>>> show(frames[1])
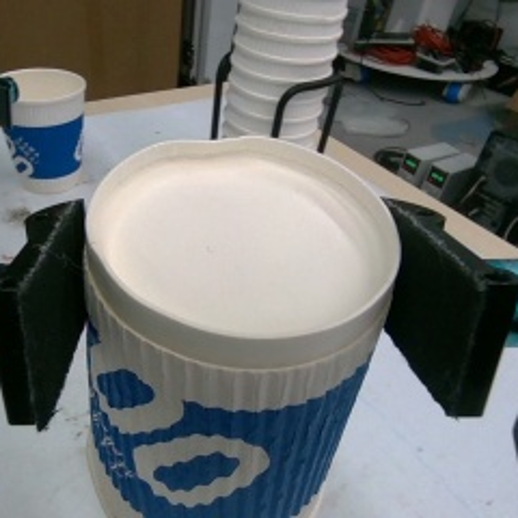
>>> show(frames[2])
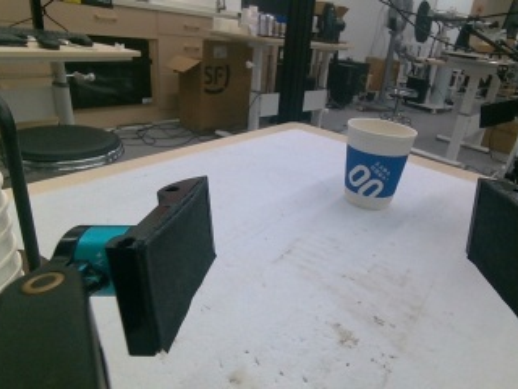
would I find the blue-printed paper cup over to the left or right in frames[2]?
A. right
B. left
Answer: A.
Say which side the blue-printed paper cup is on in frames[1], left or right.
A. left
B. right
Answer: A.
